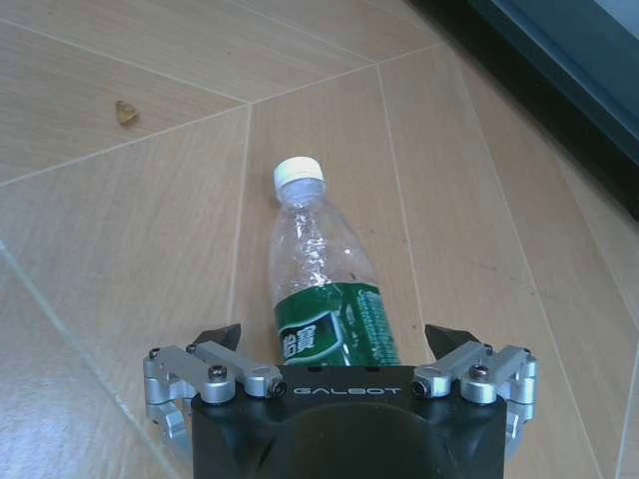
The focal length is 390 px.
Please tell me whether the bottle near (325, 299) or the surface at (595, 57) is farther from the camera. surface at (595, 57)
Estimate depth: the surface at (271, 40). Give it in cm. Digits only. 38.4
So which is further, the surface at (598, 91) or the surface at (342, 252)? surface at (598, 91)
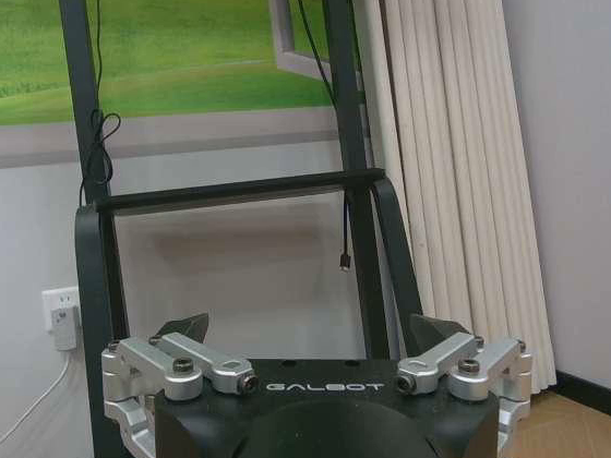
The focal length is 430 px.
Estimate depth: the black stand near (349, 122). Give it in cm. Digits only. 90.8
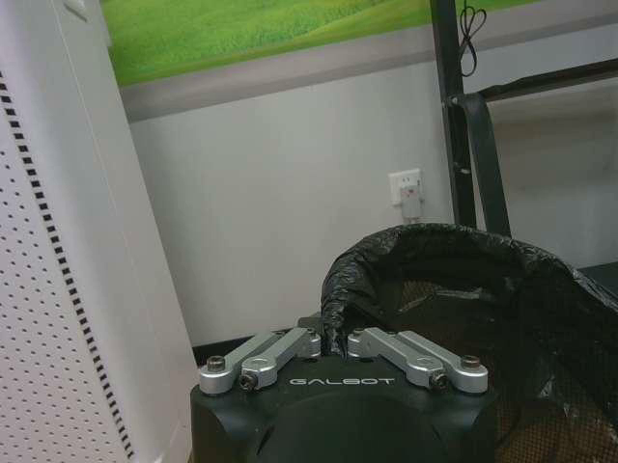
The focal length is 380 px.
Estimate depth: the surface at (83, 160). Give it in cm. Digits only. 51.4
